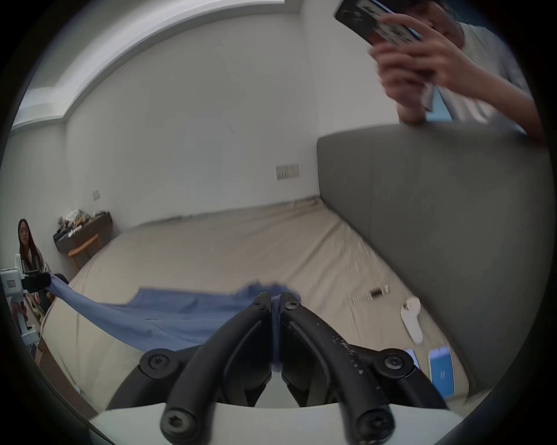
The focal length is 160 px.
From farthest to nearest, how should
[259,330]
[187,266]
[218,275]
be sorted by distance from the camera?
1. [187,266]
2. [218,275]
3. [259,330]

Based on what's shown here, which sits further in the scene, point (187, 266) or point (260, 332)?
point (187, 266)

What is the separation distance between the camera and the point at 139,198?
47.82 inches

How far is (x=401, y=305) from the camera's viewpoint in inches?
14.08

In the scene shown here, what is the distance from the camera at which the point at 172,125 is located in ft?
3.32

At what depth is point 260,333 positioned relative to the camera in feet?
0.23

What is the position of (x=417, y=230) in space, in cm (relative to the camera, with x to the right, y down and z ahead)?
(37.7, 2.0, 34.4)

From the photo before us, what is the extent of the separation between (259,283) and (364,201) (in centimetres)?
52.0

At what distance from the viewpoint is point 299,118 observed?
109.3cm

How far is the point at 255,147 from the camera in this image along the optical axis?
1.17m

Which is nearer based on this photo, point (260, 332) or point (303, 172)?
point (260, 332)

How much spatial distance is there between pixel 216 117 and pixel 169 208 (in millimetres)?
889

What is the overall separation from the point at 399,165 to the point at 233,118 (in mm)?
1161

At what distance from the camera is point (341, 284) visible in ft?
1.60

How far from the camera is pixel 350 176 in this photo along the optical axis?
27.54 inches

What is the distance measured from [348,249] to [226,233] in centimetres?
67.1

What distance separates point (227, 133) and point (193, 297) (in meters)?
1.13

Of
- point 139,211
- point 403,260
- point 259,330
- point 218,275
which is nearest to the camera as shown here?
point 259,330

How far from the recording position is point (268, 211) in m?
1.19

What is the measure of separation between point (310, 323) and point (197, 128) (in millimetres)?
1425

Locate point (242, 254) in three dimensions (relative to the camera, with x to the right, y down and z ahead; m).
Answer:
(-0.164, 0.143, 0.719)

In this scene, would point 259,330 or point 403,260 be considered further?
point 403,260

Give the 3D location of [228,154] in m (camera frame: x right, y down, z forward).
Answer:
(-0.386, -0.534, 1.169)
